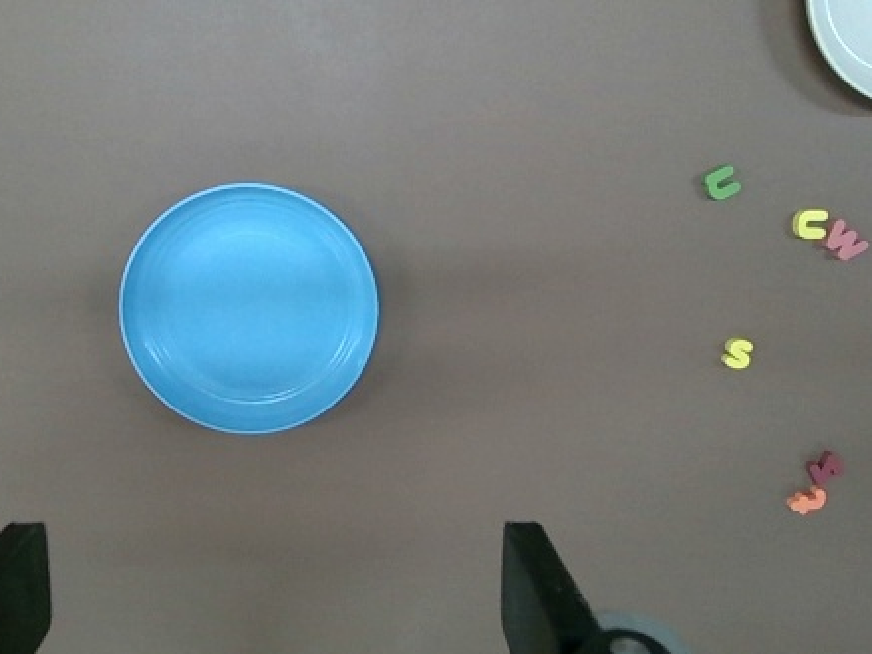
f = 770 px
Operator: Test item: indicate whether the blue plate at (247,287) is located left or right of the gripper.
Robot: Left
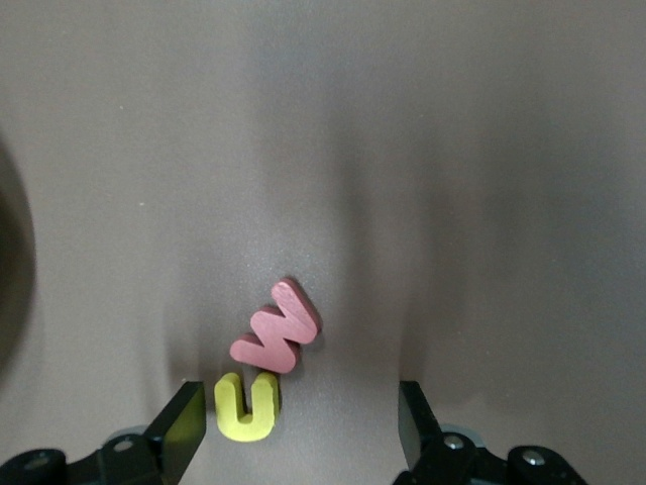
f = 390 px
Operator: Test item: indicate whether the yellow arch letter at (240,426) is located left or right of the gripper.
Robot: Left
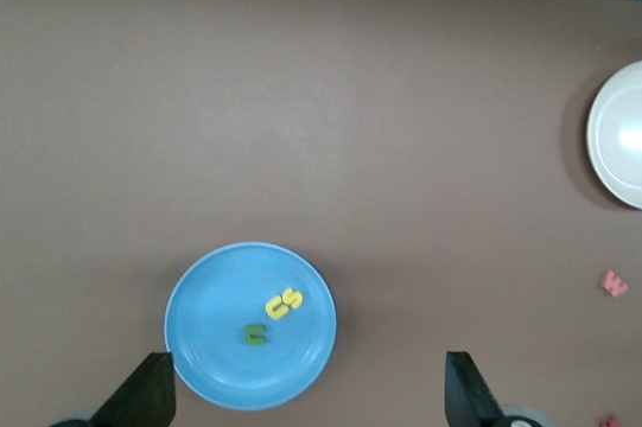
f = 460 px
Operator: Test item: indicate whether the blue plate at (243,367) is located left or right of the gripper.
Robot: Left
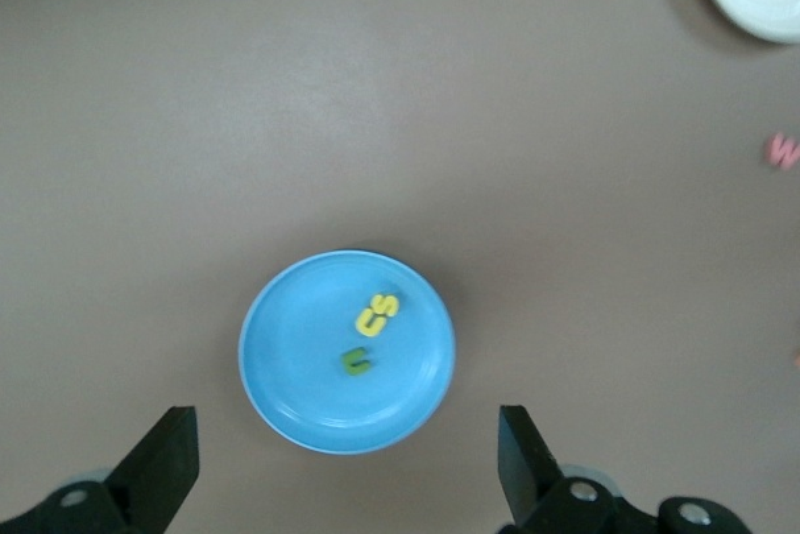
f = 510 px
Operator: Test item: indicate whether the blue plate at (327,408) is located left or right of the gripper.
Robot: Left
